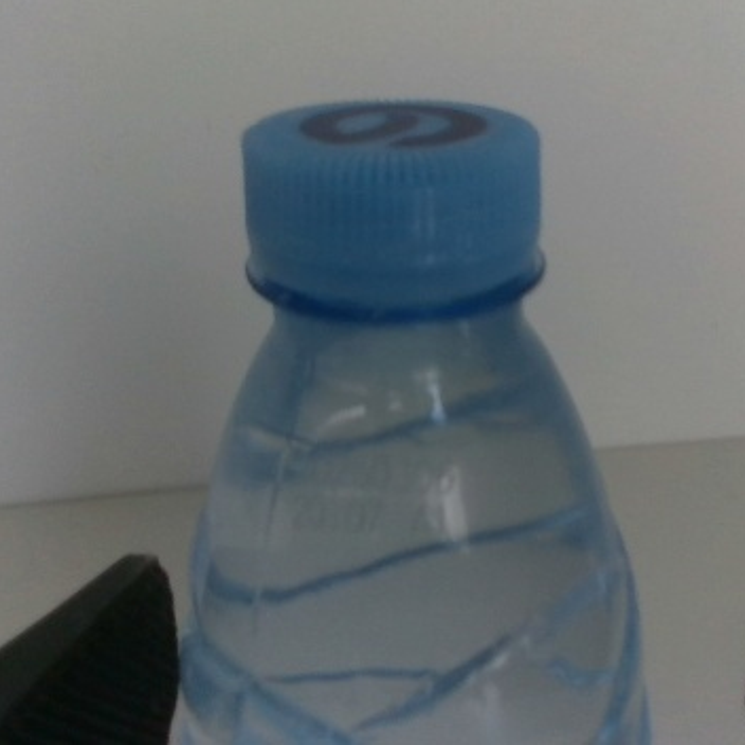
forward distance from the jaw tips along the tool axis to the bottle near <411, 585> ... 14.0 centimetres.
